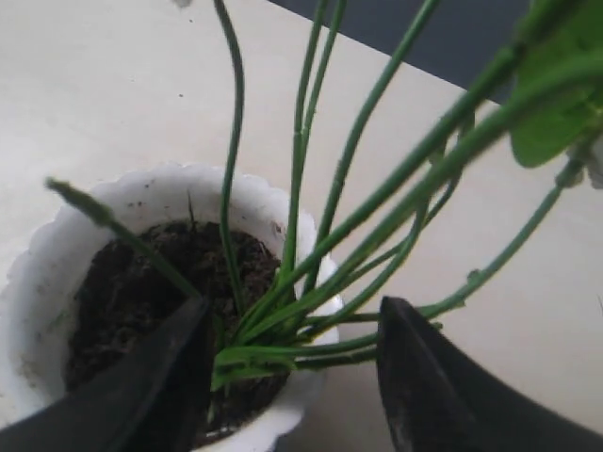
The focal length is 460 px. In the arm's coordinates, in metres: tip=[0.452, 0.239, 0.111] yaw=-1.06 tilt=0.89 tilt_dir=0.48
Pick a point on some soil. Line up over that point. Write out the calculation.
Soil: at (124, 297)
Spot straight below the gripper: (290, 369)
Gap right in the picture ~ -0.071 m
Gap up in the picture ~ 0.036 m
Picture right, in the arm's axes = (cos(yaw), sin(yaw)) = (cos(-1.06), sin(-1.06)) = (0.489, -0.872)
Picture up, in the arm's axes = (-sin(yaw), cos(yaw)) = (0.872, 0.489)
Move = gap right * picture right + gap up * picture up = -0.071 * (0.489, -0.872) + 0.036 * (0.872, 0.489) = (-0.003, 0.080) m
New position = tip + move = (0.452, 0.239) + (-0.003, 0.080) = (0.449, 0.319) m
Distance to move = sqrt((-0.003)**2 + 0.080**2) = 0.080 m
Lined up before moving (within 0.02 m)? 0.080 >= 0.02, so no
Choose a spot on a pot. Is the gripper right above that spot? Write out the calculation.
Pot: at (39, 310)
Spot straight below the gripper: (290, 369)
Gap right in the picture ~ -0.096 m
Gap up in the picture ~ 0.024 m
Picture right, in the arm's axes = (cos(yaw), sin(yaw)) = (cos(-1.06), sin(-1.06)) = (0.489, -0.872)
Picture up, in the arm's axes = (-sin(yaw), cos(yaw)) = (0.872, 0.489)
Move = gap right * picture right + gap up * picture up = -0.096 * (0.489, -0.872) + 0.024 * (0.872, 0.489) = (-0.026, 0.095) m
New position = tip + move = (0.452, 0.239) + (-0.026, 0.095) = (0.426, 0.334) m
Distance to move = sqrt((-0.026)**2 + 0.095**2) = 0.098 m
Lined up (within 0.02 m)? 0.098 >= 0.02, so no
